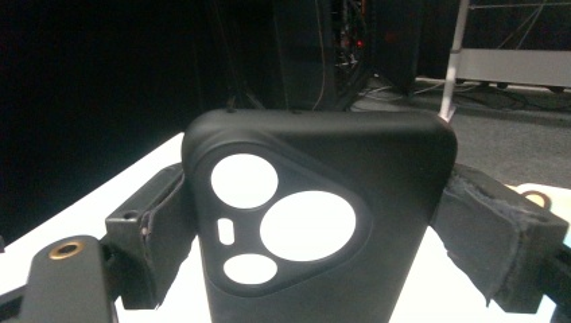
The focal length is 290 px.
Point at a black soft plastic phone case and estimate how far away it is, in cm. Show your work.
Position in the image: (373, 158)
Edge pixels: (198, 216), (431, 216)
Apparent size = 431 − 198 = 233 px
True size ≈ 6.9 cm
Distance from the camera = focal length × true size / apparent size = 290 × 6.9 / 233 = 8.6 cm
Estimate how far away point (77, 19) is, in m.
0.914
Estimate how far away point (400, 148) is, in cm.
7.8
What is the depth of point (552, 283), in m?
0.062
